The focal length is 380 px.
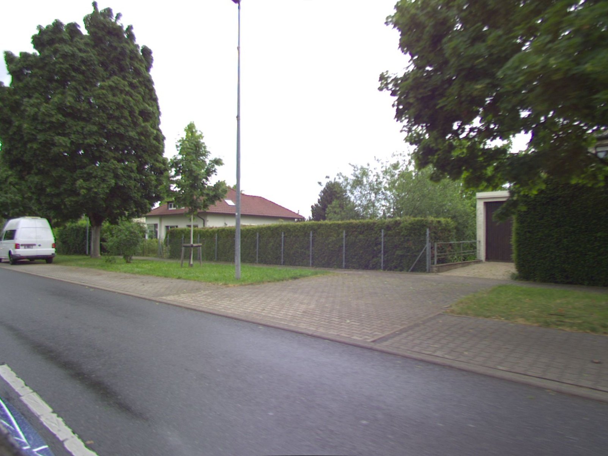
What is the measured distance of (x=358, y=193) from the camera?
19.9 m

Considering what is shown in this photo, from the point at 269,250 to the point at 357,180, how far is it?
5449 millimetres

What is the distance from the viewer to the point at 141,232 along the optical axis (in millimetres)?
19670

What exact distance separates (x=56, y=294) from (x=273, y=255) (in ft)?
33.2

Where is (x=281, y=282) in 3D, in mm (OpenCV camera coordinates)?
(-659, 1570, 11228)

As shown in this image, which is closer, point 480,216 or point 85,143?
point 480,216

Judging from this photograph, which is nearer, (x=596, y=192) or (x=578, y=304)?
(x=578, y=304)

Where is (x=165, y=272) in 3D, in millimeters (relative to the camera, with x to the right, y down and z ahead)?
(-5126, 1600, 14112)

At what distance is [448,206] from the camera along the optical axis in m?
17.8

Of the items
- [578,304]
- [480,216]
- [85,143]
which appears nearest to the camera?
[578,304]

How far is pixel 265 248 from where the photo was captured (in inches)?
754

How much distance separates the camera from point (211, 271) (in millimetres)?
14187

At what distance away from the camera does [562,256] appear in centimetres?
997

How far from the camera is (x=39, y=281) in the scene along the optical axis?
12973mm

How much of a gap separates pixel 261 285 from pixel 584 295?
751 cm

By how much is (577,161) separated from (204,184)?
13.5 meters

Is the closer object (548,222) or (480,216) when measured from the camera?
(548,222)

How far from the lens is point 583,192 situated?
9.67m

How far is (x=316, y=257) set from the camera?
1680 cm

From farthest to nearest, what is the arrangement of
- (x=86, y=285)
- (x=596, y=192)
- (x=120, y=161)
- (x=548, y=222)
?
(x=120, y=161) > (x=86, y=285) > (x=548, y=222) > (x=596, y=192)

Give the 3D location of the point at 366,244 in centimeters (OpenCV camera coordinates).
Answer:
(249, 66, 1499)

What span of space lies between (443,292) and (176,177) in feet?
39.5

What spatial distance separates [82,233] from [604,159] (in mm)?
37667
